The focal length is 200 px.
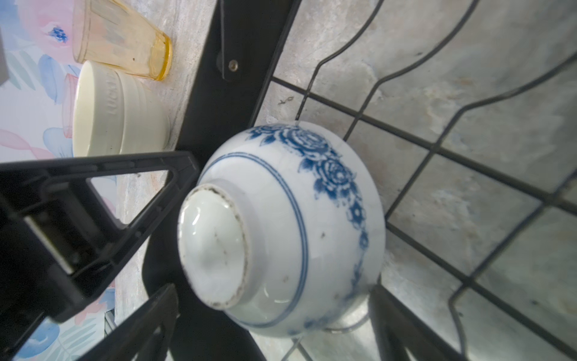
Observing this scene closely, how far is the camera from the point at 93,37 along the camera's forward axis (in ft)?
0.71

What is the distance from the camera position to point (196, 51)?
0.794ft

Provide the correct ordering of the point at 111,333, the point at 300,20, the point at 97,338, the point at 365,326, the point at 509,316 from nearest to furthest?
1. the point at 111,333
2. the point at 509,316
3. the point at 365,326
4. the point at 300,20
5. the point at 97,338

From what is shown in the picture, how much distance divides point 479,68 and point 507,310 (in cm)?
10.1

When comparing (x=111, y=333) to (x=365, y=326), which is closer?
(x=111, y=333)

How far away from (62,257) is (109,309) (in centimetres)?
58.3

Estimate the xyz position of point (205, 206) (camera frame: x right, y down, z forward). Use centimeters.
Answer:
(-2.9, 1.0, 8.7)

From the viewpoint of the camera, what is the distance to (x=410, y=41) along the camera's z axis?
11.0 cm

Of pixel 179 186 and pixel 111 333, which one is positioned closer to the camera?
pixel 111 333

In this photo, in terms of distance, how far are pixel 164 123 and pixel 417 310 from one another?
302 millimetres

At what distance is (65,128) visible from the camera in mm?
434

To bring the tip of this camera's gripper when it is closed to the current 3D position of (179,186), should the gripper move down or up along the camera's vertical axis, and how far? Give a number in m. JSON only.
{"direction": "up", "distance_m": 0.047}

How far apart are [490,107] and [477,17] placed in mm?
40

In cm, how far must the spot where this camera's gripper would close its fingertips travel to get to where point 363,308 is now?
6.8

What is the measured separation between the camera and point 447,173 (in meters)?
0.10

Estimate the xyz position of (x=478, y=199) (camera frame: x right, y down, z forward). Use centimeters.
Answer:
(9.5, 0.8, 9.3)

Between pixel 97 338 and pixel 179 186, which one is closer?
pixel 179 186

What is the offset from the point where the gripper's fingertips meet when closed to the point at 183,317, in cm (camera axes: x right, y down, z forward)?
(-6.4, 4.3, 5.4)

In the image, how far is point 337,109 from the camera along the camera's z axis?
0.442 feet

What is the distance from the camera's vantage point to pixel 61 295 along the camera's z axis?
0.280 feet

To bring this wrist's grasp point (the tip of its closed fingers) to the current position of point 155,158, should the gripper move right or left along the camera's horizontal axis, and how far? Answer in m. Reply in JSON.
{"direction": "left", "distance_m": 0.063}

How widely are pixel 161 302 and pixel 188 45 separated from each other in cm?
27.5

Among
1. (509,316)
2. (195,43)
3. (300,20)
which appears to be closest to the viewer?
(509,316)

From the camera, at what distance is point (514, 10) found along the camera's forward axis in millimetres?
87

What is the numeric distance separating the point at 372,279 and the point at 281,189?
60 mm

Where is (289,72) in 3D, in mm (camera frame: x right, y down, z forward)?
(13, -80, 159)

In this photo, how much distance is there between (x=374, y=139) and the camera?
0.12 metres
